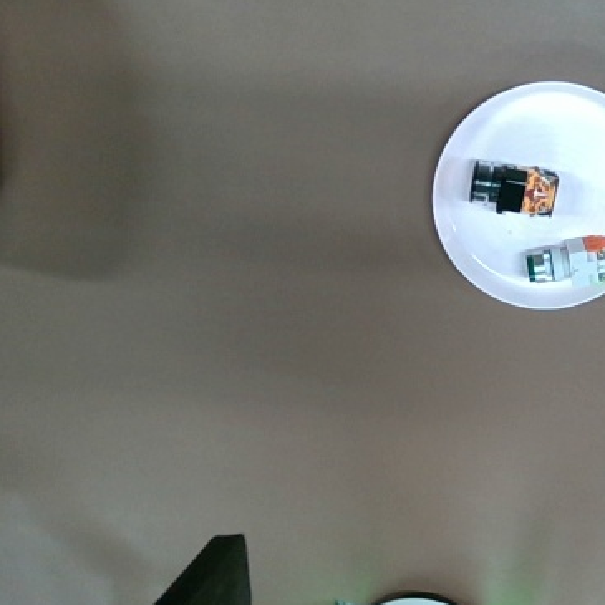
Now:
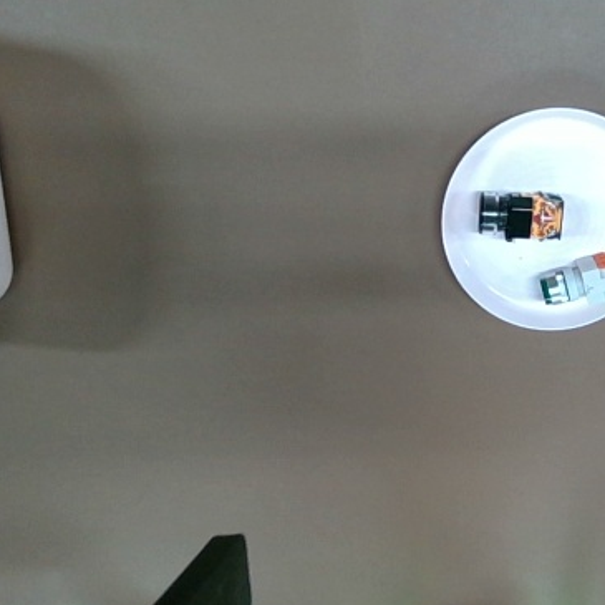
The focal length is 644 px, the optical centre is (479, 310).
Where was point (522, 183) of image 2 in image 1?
[519, 155]
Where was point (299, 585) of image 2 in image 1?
[257, 535]
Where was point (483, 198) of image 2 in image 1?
[477, 166]
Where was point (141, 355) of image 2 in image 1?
[119, 288]
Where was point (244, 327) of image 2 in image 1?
[225, 271]
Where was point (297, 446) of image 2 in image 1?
[267, 397]
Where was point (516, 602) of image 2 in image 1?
[470, 574]
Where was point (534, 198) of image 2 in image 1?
[529, 172]
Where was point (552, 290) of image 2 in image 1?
[538, 268]
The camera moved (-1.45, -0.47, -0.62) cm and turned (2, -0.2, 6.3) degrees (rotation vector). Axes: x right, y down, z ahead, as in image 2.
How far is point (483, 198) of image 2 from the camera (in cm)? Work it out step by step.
In image 1: (477, 166)
Lens distortion: small
With the camera's turn undone = (477, 166) rotated by (-2, 0.2, -6.3) degrees = (465, 190)
Parallax in x = 465 - 483 = -18 px
Pixels from centre = 465 - 479 = -14 px
Depth = (focal length * move right - pixels from centre * move ahead) / parallax = (644 * (-1.45) - (-14) * (-0.62)) / (-18) = (-933.8 - 8.68) / (-18) = -942.48 / (-18) = 52.4 cm
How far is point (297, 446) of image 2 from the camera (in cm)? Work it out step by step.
In image 1: (267, 397)
Lens distortion: small
With the camera's turn undone = (267, 397) rotated by (-2, 0.2, -6.3) degrees = (280, 443)
Parallax in x = 280 - 297 = -17 px
Pixels from centre = 280 - 479 = -199 px
Depth = (focal length * move right - pixels from centre * move ahead) / parallax = (644 * (-1.45) - (-199) * (-0.62)) / (-17) = (-933.8 - 123.38) / (-17) = -1057.18 / (-17) = 62.2 cm
